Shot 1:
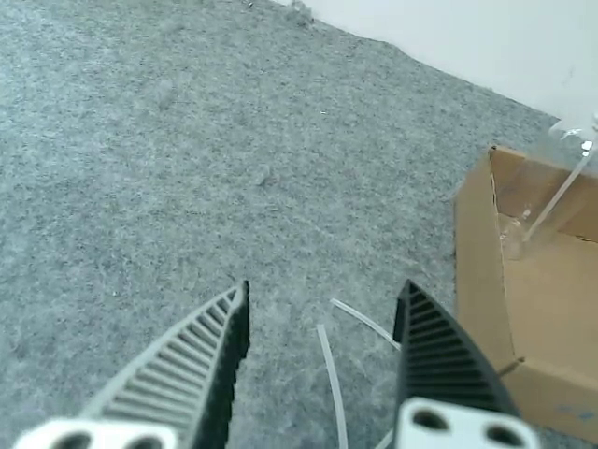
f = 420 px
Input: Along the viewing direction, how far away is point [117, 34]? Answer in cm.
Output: 36.5 cm.
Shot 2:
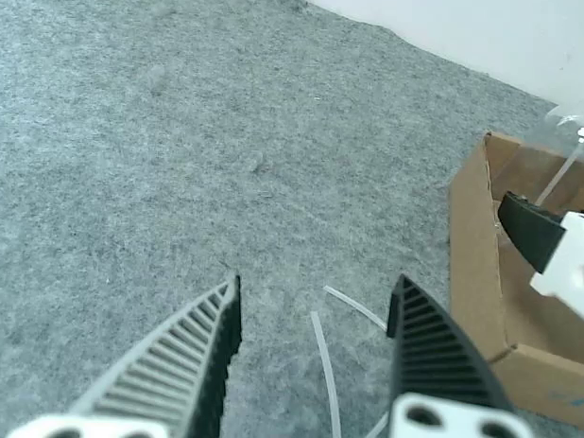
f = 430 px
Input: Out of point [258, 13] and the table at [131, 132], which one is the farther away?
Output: Point [258, 13].
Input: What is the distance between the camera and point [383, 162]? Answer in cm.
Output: 31.3 cm.
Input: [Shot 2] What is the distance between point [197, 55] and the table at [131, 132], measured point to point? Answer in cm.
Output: 10.6 cm.
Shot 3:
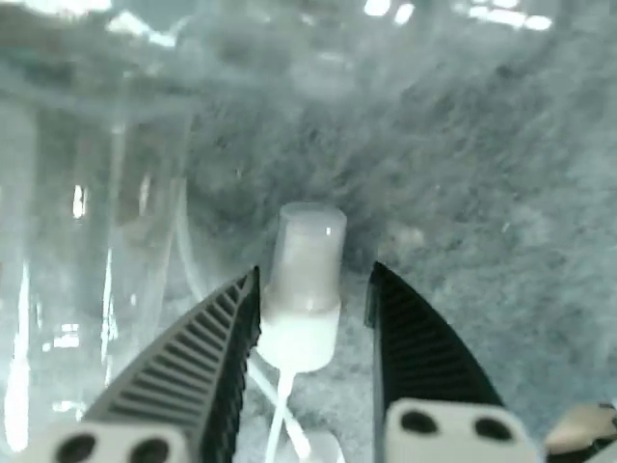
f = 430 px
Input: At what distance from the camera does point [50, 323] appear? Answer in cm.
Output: 14.4 cm.
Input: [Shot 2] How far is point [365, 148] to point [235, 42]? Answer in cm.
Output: 15.3 cm.
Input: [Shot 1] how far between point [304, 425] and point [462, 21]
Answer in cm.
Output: 43.9 cm.
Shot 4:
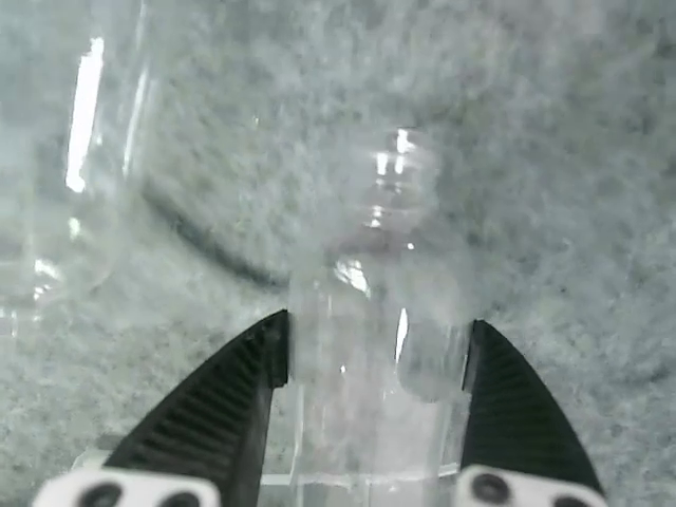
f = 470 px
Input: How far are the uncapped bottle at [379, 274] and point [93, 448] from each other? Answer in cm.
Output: 12.9 cm.
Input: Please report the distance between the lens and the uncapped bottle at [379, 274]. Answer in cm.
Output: 12.6 cm.
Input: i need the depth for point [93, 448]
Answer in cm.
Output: 17.3 cm.
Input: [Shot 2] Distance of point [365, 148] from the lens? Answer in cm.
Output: 31.9 cm.
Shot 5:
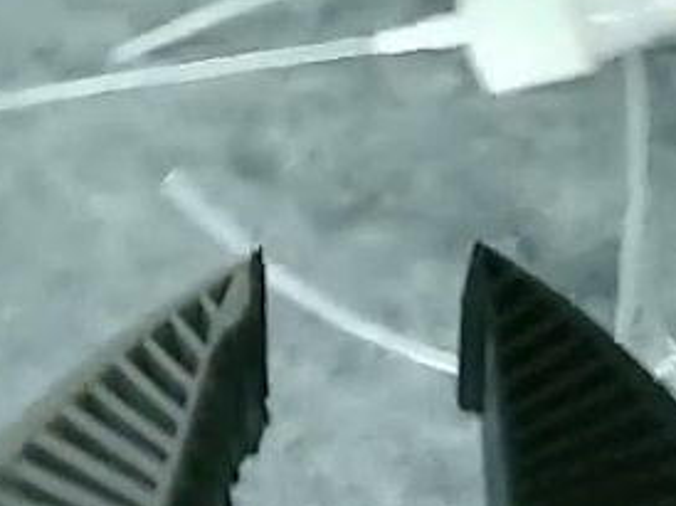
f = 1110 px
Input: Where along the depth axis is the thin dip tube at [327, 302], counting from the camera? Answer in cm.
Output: 21.6 cm.
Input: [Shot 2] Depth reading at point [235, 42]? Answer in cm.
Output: 37.0 cm.
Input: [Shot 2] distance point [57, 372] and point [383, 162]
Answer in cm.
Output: 23.9 cm.
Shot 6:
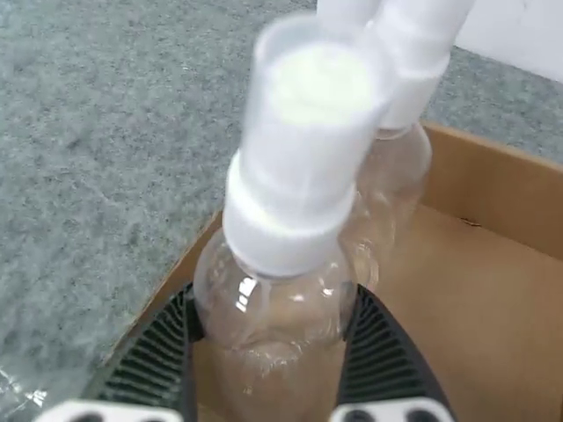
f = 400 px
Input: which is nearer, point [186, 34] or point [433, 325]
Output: Point [433, 325].
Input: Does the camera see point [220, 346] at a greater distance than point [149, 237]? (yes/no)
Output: No.
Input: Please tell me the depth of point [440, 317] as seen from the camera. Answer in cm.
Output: 23.9 cm.
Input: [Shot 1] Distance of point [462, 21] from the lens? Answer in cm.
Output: 45.0 cm.
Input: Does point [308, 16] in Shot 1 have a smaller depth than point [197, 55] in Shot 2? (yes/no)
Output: No.
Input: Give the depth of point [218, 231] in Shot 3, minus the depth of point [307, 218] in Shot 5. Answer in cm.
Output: -8.4 cm.
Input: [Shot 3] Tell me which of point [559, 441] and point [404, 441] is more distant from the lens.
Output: Point [559, 441].
